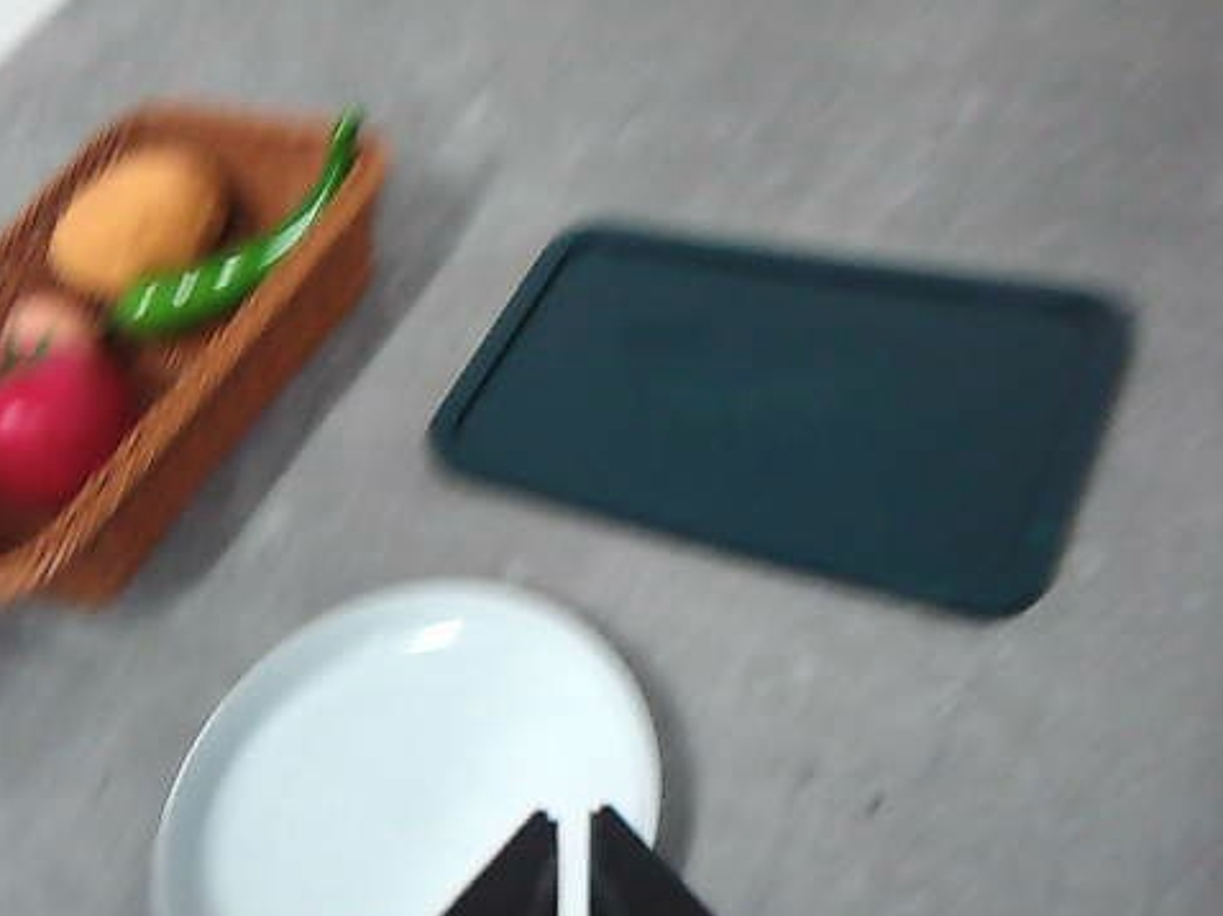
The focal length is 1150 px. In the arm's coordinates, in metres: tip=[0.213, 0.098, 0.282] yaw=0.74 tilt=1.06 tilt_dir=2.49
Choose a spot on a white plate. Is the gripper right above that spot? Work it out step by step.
White plate: pixel (405, 817)
Spot straight below the gripper: below the image
Gap right in the image ≈ -0.136 m
Gap up in the image ≈ 0.136 m
Image right, in the arm's axes = (cos(yaw), sin(yaw)) = (cos(0.74), sin(0.74)) = (0.738, 0.674)
Image up, in the arm's axes = (-sin(yaw), cos(yaw)) = (-0.674, 0.738)
Move = gap right · image right + gap up · image up = -0.136 · (0.738, 0.674) + 0.136 · (-0.674, 0.738) = (-0.192, 0.009) m
New position = tip + move = (0.213, 0.098) + (-0.192, 0.009) = (0.021, 0.107) m
Distance to move = √((-0.192)² + 0.009²) = 0.192 m
Lined up (within 0.02 m)? 0.192 ≥ 0.02, so no
